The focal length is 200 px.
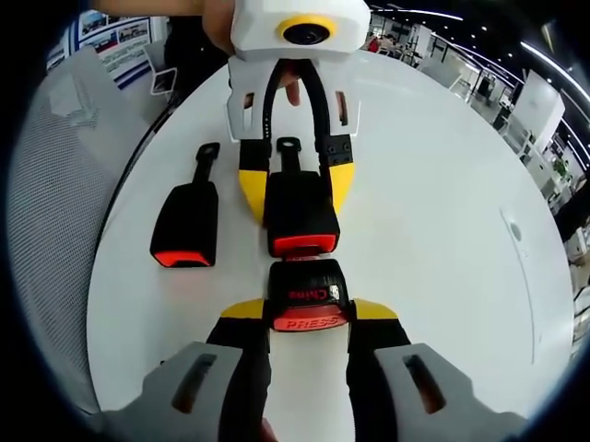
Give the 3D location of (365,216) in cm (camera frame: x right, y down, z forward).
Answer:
(6.1, -0.2, 18.2)

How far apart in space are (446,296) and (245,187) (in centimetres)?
20.8

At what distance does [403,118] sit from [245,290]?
1.217 feet

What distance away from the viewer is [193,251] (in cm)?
12.0

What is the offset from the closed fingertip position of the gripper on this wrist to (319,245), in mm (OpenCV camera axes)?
(8, -44, 10)

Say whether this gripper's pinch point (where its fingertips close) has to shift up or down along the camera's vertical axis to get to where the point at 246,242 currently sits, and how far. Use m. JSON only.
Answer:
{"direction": "up", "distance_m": 0.042}

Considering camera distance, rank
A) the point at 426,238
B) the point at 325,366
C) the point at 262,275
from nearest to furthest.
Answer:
the point at 325,366 < the point at 262,275 < the point at 426,238

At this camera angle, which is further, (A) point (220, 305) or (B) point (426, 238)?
(B) point (426, 238)

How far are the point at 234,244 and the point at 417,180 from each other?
224 millimetres

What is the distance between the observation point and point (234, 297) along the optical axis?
0.131 meters

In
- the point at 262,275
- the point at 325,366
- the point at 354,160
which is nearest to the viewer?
the point at 325,366

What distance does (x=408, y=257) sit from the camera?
0.162m

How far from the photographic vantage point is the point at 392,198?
19.7 centimetres

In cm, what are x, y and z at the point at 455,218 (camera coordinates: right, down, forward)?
(19.7, -0.1, 19.3)

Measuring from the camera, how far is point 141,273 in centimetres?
12.8

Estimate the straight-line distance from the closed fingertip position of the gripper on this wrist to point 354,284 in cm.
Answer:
4.3

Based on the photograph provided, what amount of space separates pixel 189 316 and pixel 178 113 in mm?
351

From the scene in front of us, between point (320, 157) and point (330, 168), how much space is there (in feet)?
0.039

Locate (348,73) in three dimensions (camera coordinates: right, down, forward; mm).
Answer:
(33, -106, 109)

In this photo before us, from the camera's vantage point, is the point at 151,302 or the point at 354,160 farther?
the point at 354,160

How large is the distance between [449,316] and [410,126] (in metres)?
0.304

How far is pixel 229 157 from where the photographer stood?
21.0 cm

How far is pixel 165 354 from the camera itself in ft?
0.314

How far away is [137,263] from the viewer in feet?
0.433

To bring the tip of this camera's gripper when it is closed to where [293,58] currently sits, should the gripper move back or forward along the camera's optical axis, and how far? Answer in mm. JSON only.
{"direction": "back", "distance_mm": 27}

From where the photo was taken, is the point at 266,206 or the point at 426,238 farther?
the point at 426,238

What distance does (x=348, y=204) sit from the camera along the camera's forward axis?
188 mm
